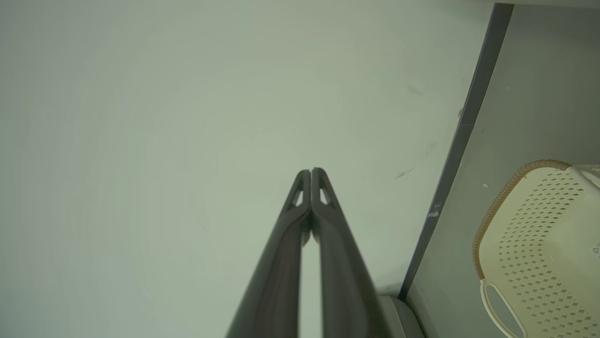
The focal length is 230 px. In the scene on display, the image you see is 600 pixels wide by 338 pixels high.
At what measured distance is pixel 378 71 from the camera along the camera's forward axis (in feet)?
1.62

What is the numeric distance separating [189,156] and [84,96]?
0.21 metres

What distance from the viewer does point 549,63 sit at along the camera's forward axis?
14.24 inches

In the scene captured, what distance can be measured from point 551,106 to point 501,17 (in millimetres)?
203

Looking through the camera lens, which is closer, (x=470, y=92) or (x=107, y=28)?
(x=107, y=28)

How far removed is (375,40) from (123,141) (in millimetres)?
554

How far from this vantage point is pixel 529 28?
38.4 centimetres

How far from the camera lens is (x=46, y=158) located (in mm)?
467

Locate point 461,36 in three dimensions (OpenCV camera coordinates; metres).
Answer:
(0.350, -0.283, 0.485)

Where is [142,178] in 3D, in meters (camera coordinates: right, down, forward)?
(-0.353, 0.022, 0.519)

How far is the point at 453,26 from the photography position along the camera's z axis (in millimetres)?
472

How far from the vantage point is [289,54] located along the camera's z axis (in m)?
0.46

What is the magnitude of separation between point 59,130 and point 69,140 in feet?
0.08

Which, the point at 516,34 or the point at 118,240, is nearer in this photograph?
the point at 516,34

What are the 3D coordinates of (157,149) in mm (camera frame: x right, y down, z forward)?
(-298, -39, 488)

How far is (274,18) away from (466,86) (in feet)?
1.52

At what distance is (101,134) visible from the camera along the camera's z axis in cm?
45.6

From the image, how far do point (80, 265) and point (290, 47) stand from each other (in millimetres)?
780

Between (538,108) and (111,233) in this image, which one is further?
(111,233)

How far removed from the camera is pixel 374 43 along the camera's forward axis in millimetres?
469

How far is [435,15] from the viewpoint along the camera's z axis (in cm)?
45.5
